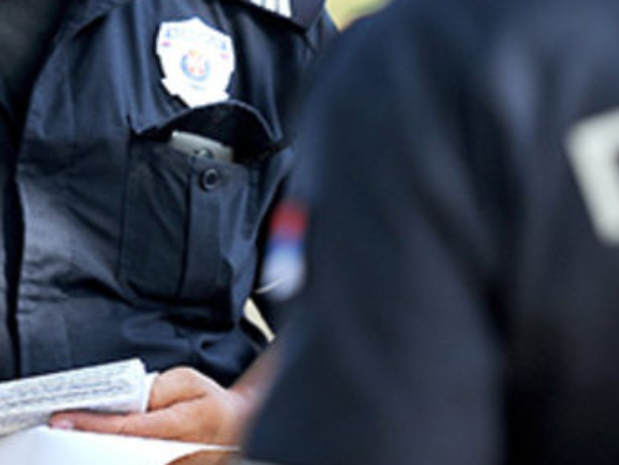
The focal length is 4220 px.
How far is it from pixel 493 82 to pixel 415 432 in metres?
0.23

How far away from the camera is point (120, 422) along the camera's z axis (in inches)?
198

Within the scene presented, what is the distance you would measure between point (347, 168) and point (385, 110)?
0.16 ft

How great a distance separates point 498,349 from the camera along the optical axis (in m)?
2.77

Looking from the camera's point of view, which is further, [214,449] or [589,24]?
[214,449]

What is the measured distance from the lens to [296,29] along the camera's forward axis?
5.82 meters

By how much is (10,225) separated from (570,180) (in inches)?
105

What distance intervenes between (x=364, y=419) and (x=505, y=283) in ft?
0.42

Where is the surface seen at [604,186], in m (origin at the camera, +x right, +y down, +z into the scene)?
(0.19, -0.03, 2.72)

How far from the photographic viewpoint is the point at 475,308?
2727 millimetres

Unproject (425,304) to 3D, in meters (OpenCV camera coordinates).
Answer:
(0.07, 0.05, 2.71)

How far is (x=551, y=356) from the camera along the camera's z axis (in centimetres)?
276

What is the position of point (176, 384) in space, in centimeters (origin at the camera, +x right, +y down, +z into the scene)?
(-16, 19, 522)

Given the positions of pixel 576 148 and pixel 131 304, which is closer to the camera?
pixel 576 148

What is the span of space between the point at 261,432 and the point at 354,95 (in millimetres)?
239

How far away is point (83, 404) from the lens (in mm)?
4961

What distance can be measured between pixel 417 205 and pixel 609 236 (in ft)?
0.42

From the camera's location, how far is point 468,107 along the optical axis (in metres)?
2.72

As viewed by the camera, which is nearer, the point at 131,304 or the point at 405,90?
the point at 405,90

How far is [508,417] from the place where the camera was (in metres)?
2.85

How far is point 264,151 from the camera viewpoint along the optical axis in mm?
5675
